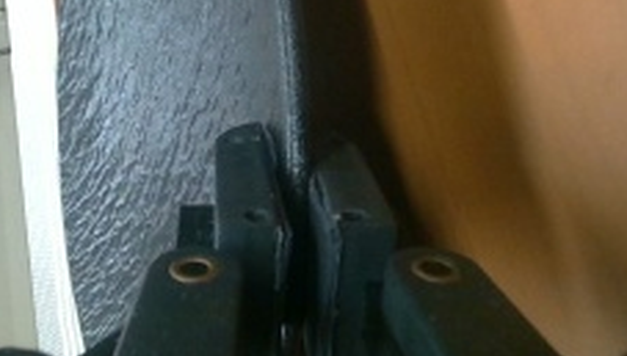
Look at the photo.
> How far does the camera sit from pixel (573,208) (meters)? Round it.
approximately 0.09 m
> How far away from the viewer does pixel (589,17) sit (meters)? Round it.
approximately 0.09 m
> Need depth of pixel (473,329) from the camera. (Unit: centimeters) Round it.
approximately 7 cm
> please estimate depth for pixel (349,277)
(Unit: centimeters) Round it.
approximately 8 cm
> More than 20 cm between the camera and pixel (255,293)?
no
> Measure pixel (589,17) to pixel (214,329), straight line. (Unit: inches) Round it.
approximately 3 in
